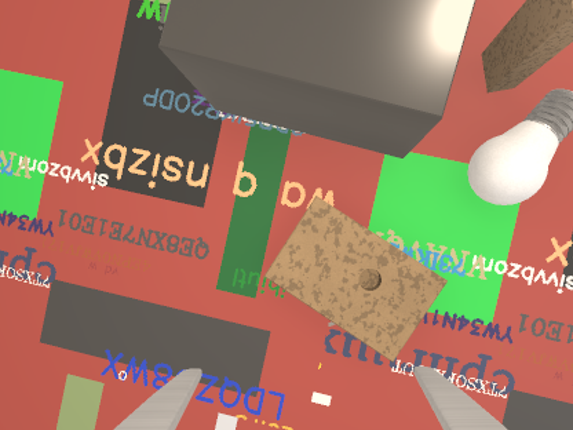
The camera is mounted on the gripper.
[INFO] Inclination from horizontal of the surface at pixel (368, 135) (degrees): 90
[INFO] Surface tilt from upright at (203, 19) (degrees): 90
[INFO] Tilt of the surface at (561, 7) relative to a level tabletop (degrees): 90
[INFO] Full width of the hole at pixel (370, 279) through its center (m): 0.01
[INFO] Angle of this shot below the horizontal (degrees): 82
